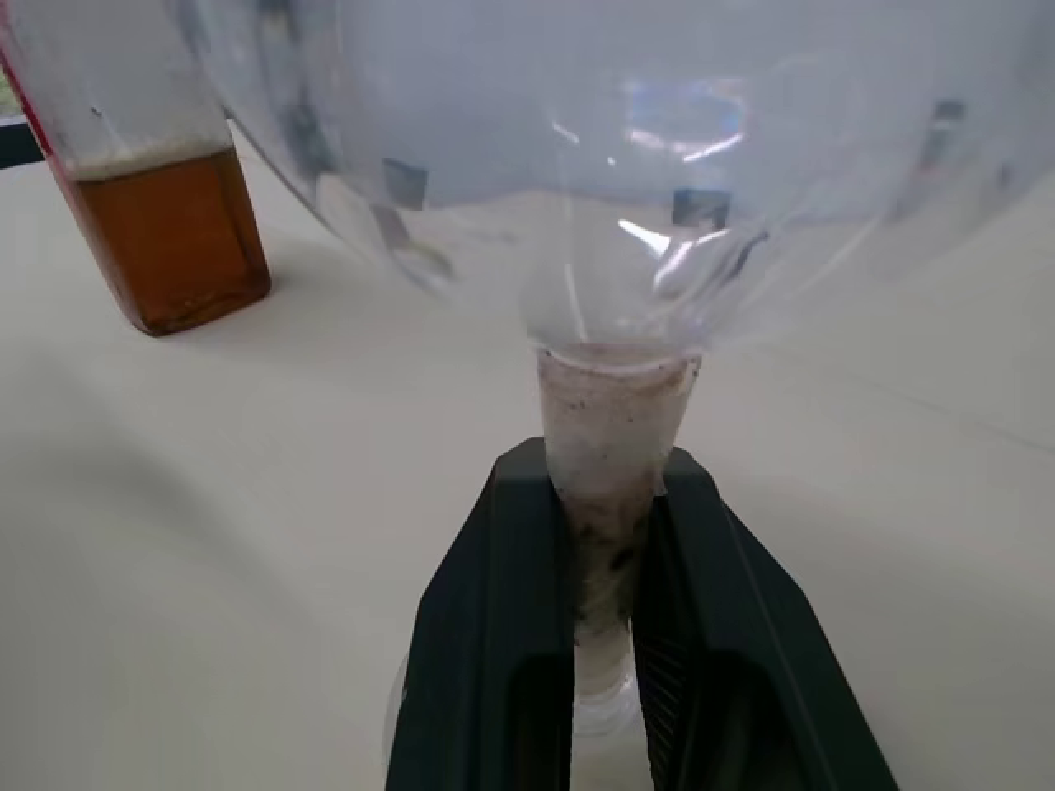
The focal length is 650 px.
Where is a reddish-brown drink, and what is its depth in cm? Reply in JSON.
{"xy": [173, 239], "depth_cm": 25.5}
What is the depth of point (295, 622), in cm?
14.0
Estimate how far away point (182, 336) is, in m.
0.26
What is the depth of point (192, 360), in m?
0.24
